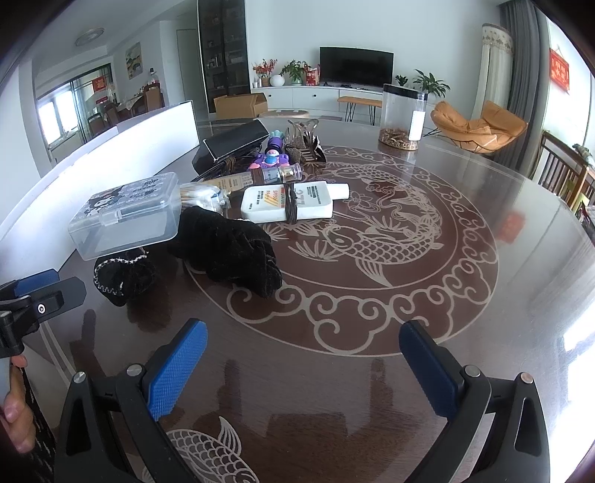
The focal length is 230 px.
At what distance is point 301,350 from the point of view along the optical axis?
12.9 centimetres

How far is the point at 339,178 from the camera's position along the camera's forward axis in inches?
10.68

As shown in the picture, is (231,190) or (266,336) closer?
(266,336)

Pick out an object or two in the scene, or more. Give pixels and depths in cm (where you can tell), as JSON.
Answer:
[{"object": "clear jar", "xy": [404, 112]}, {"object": "purple toy", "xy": [272, 158], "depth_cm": 26.7}, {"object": "dark round table", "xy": [483, 260], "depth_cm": 17.2}, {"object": "white bottle", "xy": [313, 201], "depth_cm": 20.5}, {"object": "clear plastic box", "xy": [128, 216]}, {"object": "long white board", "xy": [123, 156], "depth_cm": 22.8}]

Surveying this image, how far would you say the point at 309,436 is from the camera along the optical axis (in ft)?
0.305

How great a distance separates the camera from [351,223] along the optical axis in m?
0.209

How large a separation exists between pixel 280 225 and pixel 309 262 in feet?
0.171

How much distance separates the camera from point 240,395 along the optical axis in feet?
0.358

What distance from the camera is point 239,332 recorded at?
138 millimetres

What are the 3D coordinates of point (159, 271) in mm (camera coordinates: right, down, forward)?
(-126, 16, 173)

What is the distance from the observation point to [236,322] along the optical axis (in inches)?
5.63

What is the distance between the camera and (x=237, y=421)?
0.098m

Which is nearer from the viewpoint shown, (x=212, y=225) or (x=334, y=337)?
(x=334, y=337)

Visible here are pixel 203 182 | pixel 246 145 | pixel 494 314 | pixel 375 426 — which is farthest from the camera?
pixel 246 145

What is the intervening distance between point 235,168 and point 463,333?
29.1cm

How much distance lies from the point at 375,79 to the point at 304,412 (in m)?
3.023

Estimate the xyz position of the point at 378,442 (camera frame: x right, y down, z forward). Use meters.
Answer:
(0.041, 0.102, 0.087)

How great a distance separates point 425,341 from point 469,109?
121.95 inches
